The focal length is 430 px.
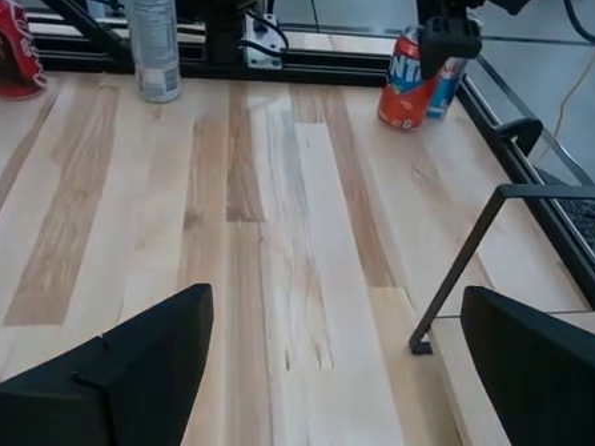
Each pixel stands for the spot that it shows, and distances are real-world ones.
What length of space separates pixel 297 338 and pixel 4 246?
28.3cm

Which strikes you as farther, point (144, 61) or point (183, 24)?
point (183, 24)

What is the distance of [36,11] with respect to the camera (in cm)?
69.4

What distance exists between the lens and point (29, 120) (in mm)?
531

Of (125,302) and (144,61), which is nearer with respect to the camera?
(125,302)

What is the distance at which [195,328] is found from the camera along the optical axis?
92 millimetres

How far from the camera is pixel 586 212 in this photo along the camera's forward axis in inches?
36.34

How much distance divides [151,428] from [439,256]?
417 millimetres

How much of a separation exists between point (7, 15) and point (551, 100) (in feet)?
9.349

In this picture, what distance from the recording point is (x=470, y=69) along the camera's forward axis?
276.3 centimetres

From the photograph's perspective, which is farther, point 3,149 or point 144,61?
point 144,61

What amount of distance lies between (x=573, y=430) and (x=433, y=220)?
17.13 inches

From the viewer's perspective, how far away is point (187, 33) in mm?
696

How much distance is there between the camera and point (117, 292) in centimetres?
37.8

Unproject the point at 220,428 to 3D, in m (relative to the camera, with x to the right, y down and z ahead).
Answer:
(-0.056, 0.148, 0.309)

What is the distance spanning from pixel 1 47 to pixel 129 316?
379 mm

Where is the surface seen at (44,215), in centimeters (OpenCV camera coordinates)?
(-25.2, -0.8, 43.1)

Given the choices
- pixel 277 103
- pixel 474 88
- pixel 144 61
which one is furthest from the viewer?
pixel 474 88

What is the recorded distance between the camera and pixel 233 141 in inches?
21.57

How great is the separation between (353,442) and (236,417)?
8.8 centimetres

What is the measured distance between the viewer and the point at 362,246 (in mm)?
449

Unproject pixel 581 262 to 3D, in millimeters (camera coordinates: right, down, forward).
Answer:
(297, 42, 449)

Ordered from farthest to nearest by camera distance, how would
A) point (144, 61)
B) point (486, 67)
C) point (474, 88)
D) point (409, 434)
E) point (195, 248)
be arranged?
point (486, 67) → point (474, 88) → point (144, 61) → point (195, 248) → point (409, 434)
